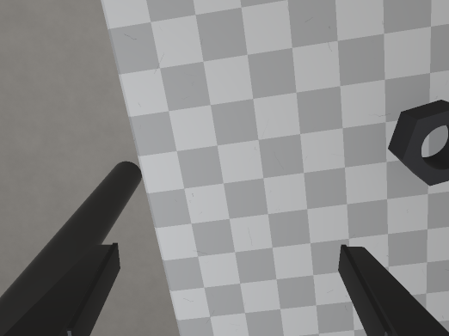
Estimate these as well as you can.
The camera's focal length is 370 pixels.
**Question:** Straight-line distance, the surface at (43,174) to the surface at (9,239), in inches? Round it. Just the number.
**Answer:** 11

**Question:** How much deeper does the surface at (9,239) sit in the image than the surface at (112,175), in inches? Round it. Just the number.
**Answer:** 9

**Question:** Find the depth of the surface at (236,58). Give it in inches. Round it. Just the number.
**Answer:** 8

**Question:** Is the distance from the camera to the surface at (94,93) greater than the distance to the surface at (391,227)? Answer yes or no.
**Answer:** Yes.

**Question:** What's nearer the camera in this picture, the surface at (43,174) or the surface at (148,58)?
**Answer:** surface at (148,58)

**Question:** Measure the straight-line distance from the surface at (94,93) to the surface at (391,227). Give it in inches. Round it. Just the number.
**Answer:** 39

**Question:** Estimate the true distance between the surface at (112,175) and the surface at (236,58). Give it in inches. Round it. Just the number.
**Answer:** 35

